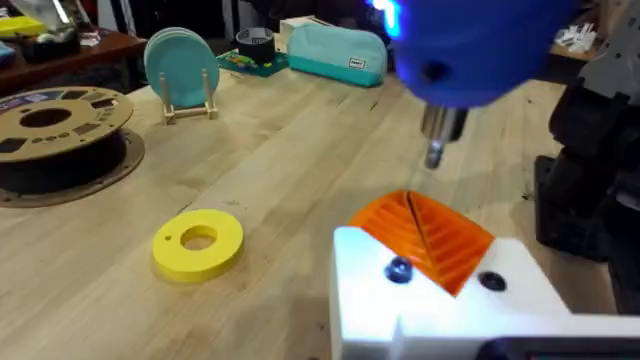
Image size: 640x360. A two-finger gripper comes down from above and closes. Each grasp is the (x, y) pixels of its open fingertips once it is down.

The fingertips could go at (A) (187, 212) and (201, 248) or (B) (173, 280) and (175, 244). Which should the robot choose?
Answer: A

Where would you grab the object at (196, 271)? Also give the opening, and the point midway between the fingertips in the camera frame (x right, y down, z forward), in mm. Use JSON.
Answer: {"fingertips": [[201, 246], [252, 233]], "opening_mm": 53, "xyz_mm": [-95, 59, 385]}

